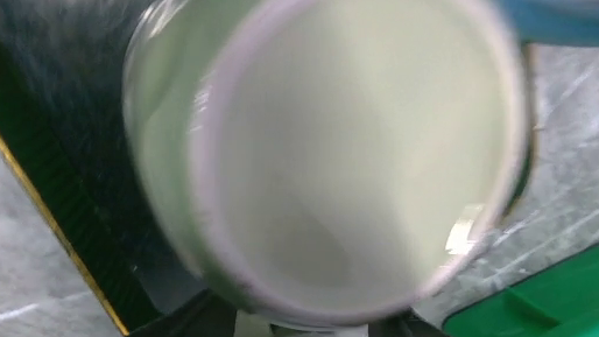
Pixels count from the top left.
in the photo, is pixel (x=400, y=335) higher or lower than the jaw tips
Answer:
lower
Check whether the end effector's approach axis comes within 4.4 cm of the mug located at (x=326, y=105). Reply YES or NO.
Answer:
NO
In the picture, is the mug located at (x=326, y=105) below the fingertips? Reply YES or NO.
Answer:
NO
